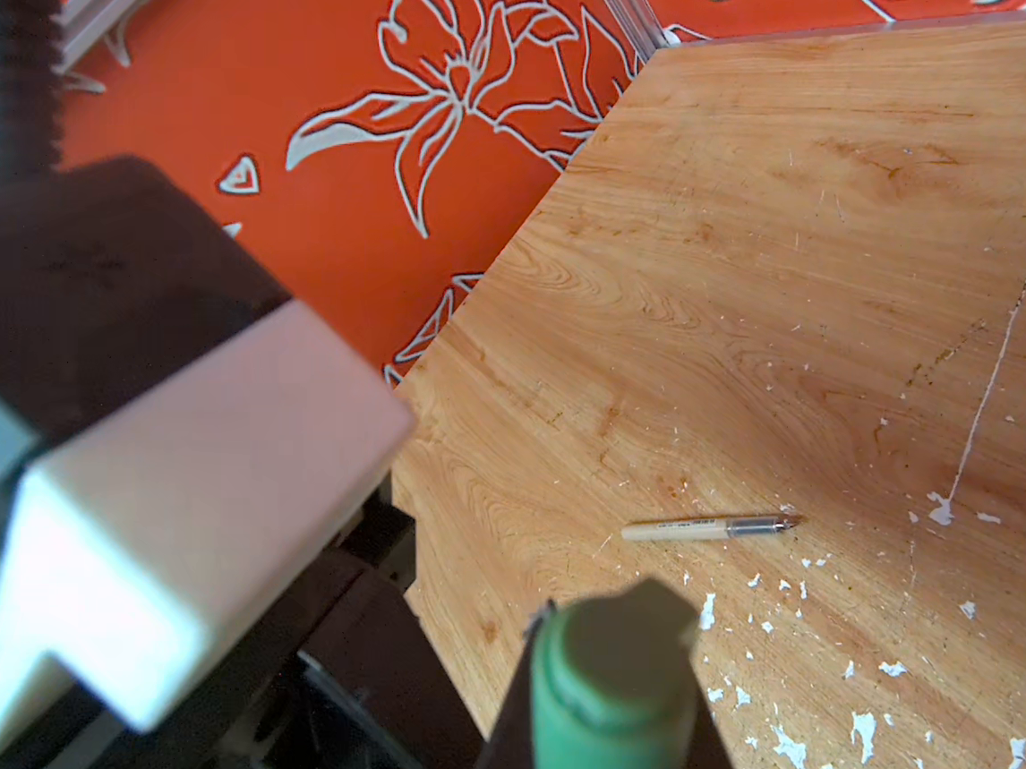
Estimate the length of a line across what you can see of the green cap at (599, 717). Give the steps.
True size: about 1.5 cm
Opposite edges: (533, 717), (694, 717)
Size in pixels = 694 - 533 = 161 px
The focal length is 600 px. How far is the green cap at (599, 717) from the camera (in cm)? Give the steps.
Depth = focal length * true size / size in pixels = 600 * 1.5 / 161 = 5.6 cm
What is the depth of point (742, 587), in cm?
35.3
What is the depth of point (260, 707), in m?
0.11
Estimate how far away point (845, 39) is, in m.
0.59
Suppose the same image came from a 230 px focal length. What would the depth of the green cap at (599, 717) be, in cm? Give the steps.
Depth = focal length * true size / size in pixels = 230 * 1.5 / 161 = 2.1 cm
